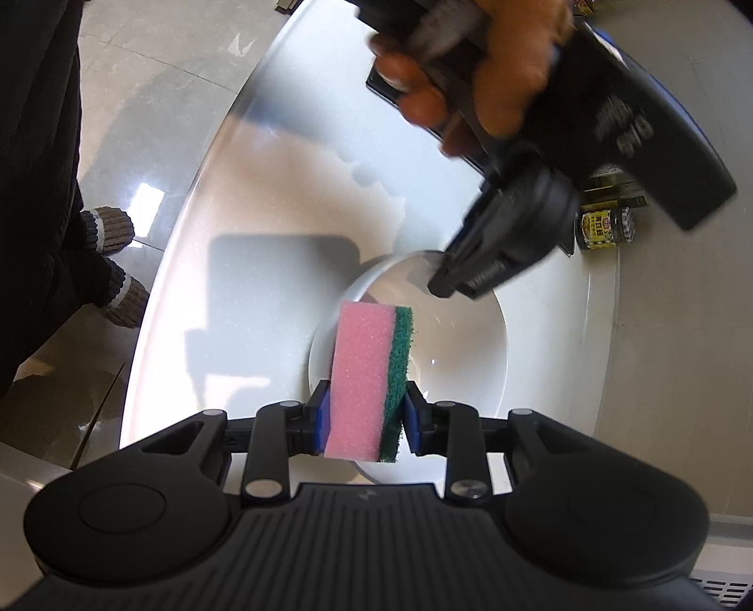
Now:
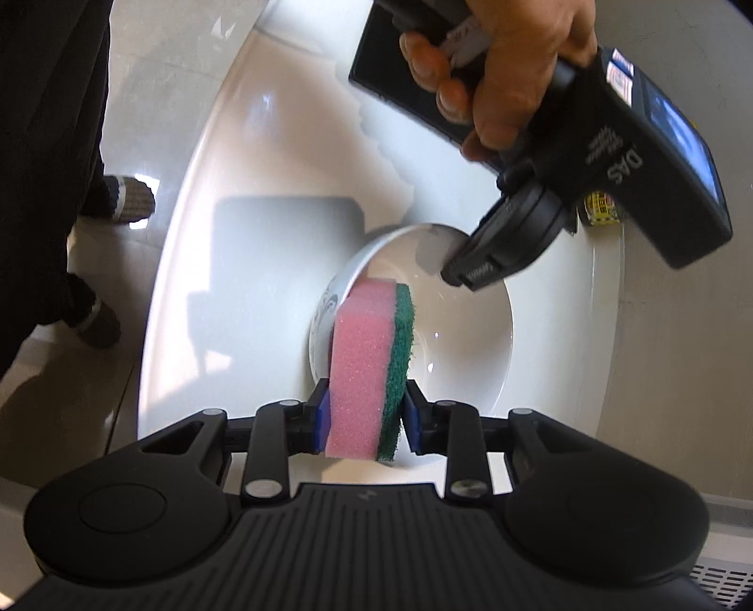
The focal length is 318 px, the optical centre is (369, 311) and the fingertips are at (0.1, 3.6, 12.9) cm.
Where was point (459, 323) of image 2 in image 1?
[455, 344]
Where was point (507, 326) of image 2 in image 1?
[502, 342]
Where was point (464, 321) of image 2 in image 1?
[460, 340]
